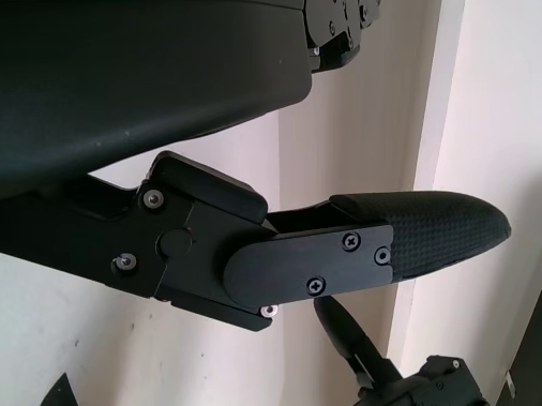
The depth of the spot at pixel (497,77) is 0.488 meters.
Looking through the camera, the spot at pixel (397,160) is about 0.569 meters away.
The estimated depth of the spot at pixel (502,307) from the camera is 0.645 meters.
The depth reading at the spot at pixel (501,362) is 0.697 meters.
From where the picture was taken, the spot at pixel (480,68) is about 0.487 meters away.
